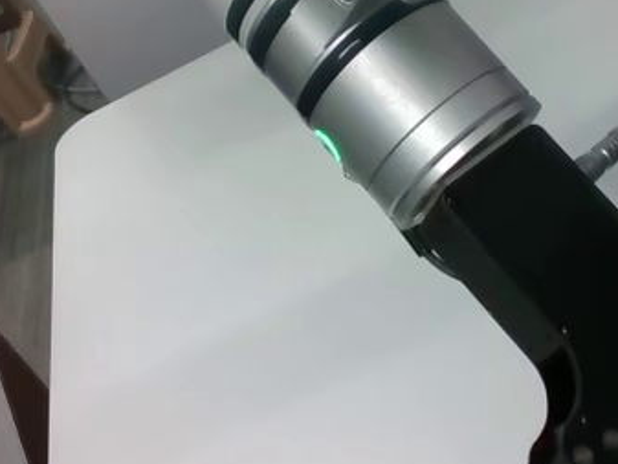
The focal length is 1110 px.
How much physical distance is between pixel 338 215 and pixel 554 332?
288mm

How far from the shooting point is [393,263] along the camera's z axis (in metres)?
0.52

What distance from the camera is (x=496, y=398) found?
435 mm

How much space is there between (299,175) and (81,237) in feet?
0.47

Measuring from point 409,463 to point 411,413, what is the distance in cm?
2.4

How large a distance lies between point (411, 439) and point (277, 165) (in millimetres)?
230

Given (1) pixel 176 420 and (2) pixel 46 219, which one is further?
(2) pixel 46 219

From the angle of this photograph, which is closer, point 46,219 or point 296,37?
point 296,37

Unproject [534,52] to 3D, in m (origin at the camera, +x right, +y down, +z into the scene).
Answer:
(0.122, -0.098, 0.593)

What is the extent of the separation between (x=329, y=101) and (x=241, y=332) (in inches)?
9.28

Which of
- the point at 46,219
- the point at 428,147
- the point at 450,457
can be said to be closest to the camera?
the point at 428,147

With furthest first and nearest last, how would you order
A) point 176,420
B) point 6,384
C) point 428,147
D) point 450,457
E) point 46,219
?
point 46,219, point 6,384, point 176,420, point 450,457, point 428,147

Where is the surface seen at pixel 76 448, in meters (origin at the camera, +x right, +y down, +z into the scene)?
(-0.108, 0.100, 0.535)

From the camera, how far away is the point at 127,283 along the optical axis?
613 mm

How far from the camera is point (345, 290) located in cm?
52.4

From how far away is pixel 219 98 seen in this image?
718 mm

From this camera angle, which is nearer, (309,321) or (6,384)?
(309,321)

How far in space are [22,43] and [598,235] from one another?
242.9 cm

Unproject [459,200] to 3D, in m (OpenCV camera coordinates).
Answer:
(0.041, -0.008, 0.299)

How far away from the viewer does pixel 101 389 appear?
0.56 m

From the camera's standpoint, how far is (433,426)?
441 mm

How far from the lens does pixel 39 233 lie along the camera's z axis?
7.350ft

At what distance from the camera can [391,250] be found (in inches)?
20.83
